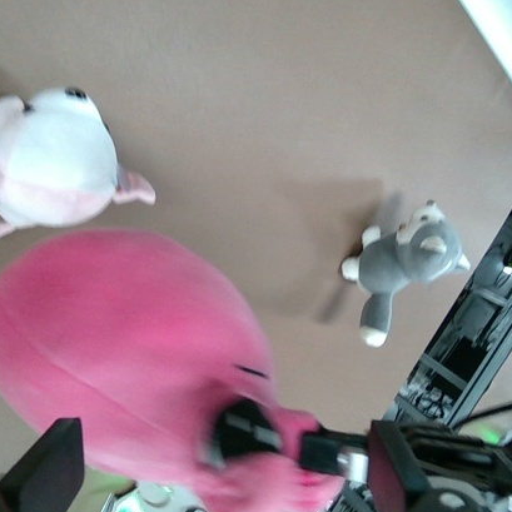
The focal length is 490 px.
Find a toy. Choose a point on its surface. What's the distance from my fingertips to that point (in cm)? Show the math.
Where the fingertips would meet: pixel (226, 448), depth ≈ 16.4 cm
Toy: pixel (114, 347), depth ≈ 28.1 cm
Ahead = object depth - fingertip depth = 28.1 - 16.4 = 11.7 cm
Right of the fingertips ≈ -7.2 cm
Down from the fingertips ≈ -1.4 cm
Total distance = √(ahead² + right² + down²) = √(11.7² + (-7.2)² + (-1.4)²) = 13.8 cm
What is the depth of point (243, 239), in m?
0.729
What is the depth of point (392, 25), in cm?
71.1
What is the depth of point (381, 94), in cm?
76.2
